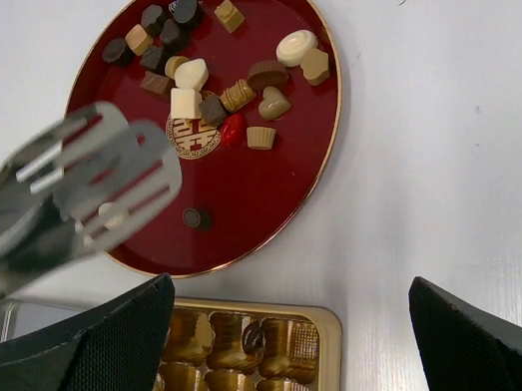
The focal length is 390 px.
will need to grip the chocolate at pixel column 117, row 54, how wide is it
Around 2.9 cm
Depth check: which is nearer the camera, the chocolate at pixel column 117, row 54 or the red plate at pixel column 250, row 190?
The red plate
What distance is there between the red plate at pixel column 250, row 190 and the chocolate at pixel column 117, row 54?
Around 21.7 cm
